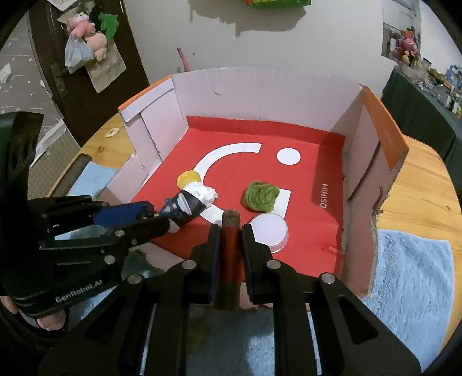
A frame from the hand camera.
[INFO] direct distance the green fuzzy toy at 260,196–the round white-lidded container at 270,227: 3.3 cm
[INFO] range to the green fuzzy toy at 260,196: 17.3 cm
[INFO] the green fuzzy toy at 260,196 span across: 3.2 cm
